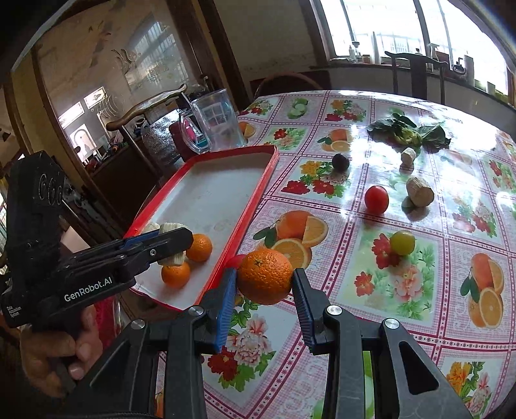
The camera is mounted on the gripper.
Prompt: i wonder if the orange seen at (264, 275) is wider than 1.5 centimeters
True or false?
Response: true

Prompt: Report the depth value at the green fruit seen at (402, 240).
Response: The camera is separated from the green fruit seen at (402, 240) by 15.6 centimeters.

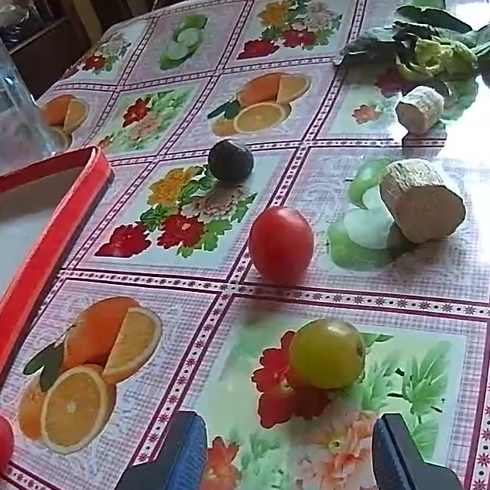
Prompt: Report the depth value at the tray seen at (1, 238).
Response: The camera is separated from the tray seen at (1, 238) by 34.1 centimeters.

